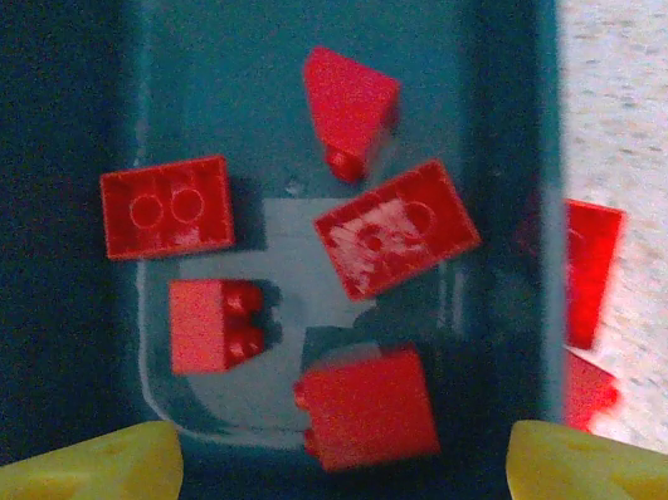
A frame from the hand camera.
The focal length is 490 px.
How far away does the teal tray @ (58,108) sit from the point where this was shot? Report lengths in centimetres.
17.3 centimetres
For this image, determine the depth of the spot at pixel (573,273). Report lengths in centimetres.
16.2 centimetres
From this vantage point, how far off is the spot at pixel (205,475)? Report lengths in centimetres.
17.7 centimetres
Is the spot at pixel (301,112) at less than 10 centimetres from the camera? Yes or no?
No
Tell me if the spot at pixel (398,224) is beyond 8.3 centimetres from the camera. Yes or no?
Yes
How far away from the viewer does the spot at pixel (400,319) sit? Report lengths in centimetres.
18.5 centimetres
